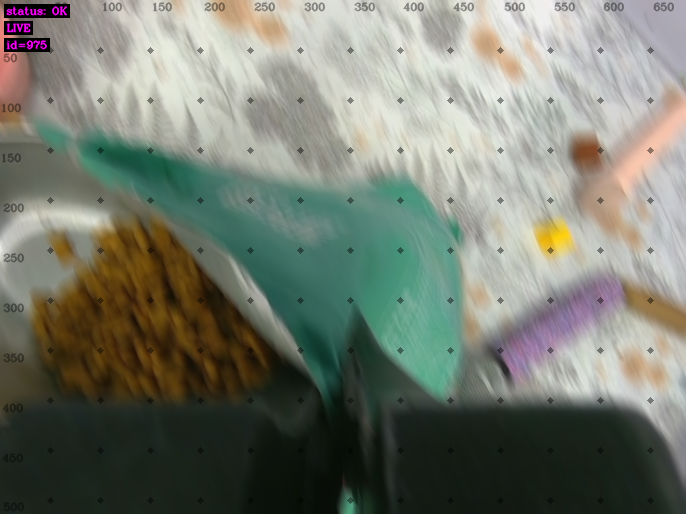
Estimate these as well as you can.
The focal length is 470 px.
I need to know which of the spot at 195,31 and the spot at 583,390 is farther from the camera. I'd go with the spot at 583,390.
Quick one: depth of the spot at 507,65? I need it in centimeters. Depth: 54.6 centimetres.
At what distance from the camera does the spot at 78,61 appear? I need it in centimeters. Somewhere near 41.3 centimetres.
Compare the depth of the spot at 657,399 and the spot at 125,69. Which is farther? The spot at 657,399, I'd say.
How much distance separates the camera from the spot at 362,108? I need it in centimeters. 48.9 centimetres from the camera.
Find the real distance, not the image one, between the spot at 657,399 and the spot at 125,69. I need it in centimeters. About 70.8 centimetres, straight-line.
